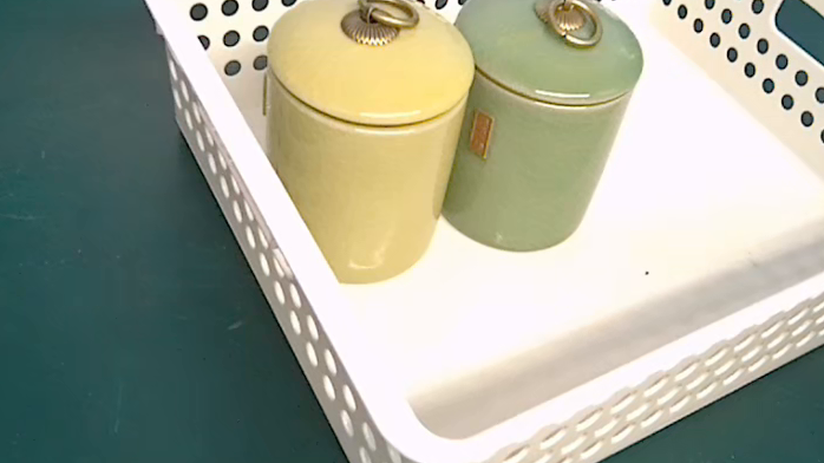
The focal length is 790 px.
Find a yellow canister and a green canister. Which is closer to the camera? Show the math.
Yellow canister: pixel (366, 86), depth ≈ 27.6 cm
Green canister: pixel (555, 47), depth ≈ 30.6 cm
Comparison: 27.6 < 30.6
Closer: yellow canister
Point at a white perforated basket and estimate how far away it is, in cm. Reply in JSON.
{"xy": [492, 367], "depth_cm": 31.5}
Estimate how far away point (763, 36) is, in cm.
45.0
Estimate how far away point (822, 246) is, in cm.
39.1
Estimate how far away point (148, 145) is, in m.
0.364
